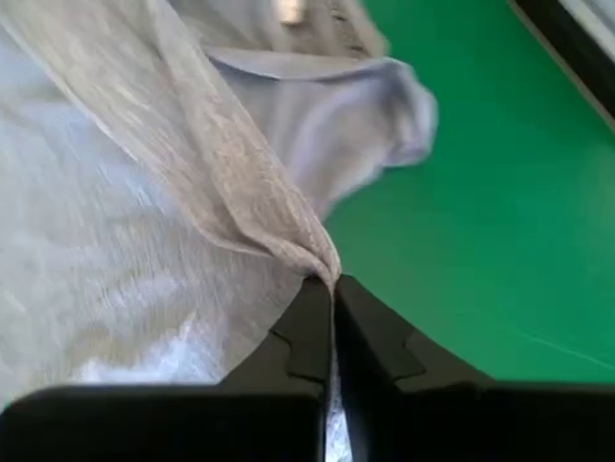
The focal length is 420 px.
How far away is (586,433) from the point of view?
3.7 centimetres

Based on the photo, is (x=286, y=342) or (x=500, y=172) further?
(x=500, y=172)

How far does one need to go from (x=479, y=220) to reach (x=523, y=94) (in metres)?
0.124

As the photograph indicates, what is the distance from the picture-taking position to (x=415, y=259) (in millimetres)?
299

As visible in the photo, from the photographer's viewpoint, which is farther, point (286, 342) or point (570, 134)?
point (570, 134)

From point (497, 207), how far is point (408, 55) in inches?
5.69

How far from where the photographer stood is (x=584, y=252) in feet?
1.034

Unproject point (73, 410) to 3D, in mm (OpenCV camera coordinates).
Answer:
(-20, 15, 34)

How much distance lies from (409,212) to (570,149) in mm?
150

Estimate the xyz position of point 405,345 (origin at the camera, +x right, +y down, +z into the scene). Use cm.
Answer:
(1.6, 1.9, 6.8)

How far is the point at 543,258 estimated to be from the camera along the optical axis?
310mm

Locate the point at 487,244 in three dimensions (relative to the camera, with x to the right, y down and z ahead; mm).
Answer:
(131, 10, 309)

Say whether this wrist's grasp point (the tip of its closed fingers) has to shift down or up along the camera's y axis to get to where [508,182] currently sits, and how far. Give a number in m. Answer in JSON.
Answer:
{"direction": "up", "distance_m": 0.056}

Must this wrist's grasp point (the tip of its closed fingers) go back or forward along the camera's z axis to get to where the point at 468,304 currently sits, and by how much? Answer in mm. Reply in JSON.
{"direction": "forward", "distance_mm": 184}

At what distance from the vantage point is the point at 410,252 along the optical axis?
0.988ft

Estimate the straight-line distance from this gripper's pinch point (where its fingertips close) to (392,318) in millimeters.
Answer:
32

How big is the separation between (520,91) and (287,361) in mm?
369

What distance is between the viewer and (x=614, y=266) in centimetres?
31.4

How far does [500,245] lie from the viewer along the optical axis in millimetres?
310

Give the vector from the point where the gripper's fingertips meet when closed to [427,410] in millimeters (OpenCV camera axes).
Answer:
(9, 3, -58)

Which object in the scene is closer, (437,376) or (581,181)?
(437,376)

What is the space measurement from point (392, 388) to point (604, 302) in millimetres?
315

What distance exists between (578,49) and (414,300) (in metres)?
0.279

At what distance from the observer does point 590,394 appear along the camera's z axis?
0.035 metres

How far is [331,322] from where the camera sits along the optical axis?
0.260 ft
